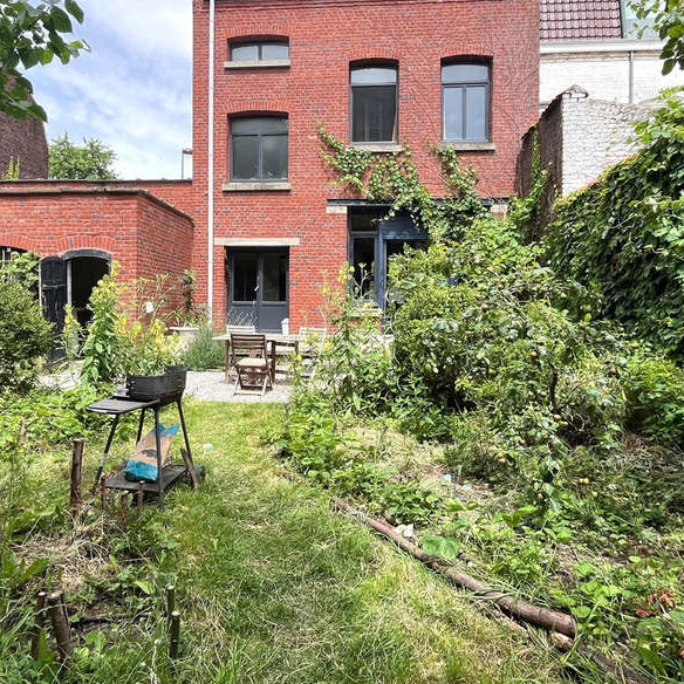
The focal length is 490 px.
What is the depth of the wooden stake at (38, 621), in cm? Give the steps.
Endpoints: (41, 590), (36, 660)
Real size: about 25.1 cm
Size in the image = sqrt((41 - 36)^2 + (660 - 590)^2) = 70 px
Depth = focal length * real size / size in the image = 490 * 25.1 / 70 = 175.7 cm
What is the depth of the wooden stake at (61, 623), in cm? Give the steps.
Endpoints: (52, 592), (69, 663)
Real size: about 25.1 cm
Size in the image = sqrt((69 - 52)^2 + (663 - 592)^2) = 73 px
Depth = focal length * real size / size in the image = 490 * 25.1 / 73 = 168.5 cm
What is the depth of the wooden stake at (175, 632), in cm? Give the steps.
Endpoints: (175, 611), (173, 659)
Real size: about 18.0 cm
Size in the image = sqrt((175 - 173)^2 + (659 - 611)^2) = 48 px
Depth = focal length * real size / size in the image = 490 * 18.0 / 48 = 183.8 cm
